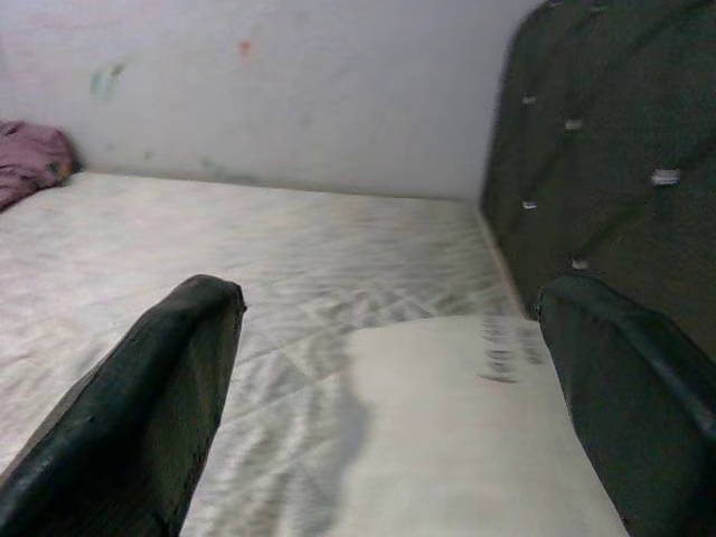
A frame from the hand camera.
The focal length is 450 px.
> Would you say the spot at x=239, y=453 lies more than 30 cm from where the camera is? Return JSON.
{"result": true}
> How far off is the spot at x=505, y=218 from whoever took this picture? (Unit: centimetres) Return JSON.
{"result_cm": 103.3}
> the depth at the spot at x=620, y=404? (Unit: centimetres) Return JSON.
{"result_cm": 7.5}
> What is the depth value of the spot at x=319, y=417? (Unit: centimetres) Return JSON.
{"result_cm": 61.8}
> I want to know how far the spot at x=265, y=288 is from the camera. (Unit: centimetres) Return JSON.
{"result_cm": 88.7}
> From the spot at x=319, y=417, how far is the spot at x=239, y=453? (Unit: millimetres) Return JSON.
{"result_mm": 112}
